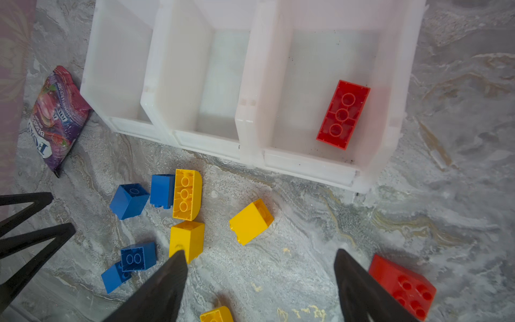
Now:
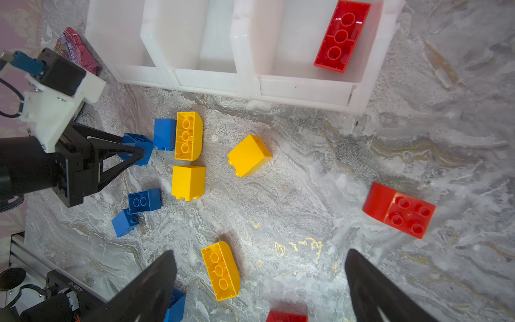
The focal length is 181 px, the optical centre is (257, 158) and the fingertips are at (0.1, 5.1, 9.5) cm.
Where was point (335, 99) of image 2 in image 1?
[338, 179]
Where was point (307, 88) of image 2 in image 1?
[311, 166]
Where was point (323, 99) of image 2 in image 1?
[327, 177]
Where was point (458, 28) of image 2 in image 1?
[450, 113]
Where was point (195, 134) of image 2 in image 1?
[195, 193]
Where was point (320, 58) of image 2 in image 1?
[322, 134]
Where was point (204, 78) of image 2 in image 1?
[206, 142]
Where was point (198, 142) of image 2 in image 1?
[197, 201]
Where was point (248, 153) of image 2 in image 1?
[250, 222]
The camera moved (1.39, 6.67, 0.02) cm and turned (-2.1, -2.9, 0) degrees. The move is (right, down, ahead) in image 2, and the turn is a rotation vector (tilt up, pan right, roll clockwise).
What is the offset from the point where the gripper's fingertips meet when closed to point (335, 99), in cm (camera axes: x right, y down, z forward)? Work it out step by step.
In image 1: (338, 179)
Lens distortion: small, but non-square pixels can throw off triangulation
Estimated depth ≈ 17.5 cm
Right of the camera ≈ 7.5 cm
Down from the camera ≈ -5.2 cm
From the fingertips = (right, down, depth) − fingertips = (7.5, -5.2, 17.5) − (0.1, 5.1, 9.5) = (7.4, -10.3, 8.0) cm
Between the fingers? no
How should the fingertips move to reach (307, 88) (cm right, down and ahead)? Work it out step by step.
In image 1: (311, 166)
Lens distortion: small
Corrected for the turn = (311, 166) rotated by (2.1, 2.9, 0) degrees = (321, 159)
Disparity in y = 159 − 88 = 71 px
Pixels from centre = 159 − 158 = 1 px
Depth = (focal length × move down − pixels from centre × move ahead) ÷ disparity = (181 × 6.67 − 1 × 0.02) ÷ 71 = (1207.27 − 0.02) ÷ 71 = 1207.25 ÷ 71 = 17.0 cm
Right of the camera ≈ 4.7 cm
Down from the camera ≈ -6.1 cm
From the fingertips = (right, down, depth) − fingertips = (4.7, -6.1, 17.0) − (0.1, 5.1, 9.5) = (4.6, -11.2, 7.5) cm
Between the fingers? no
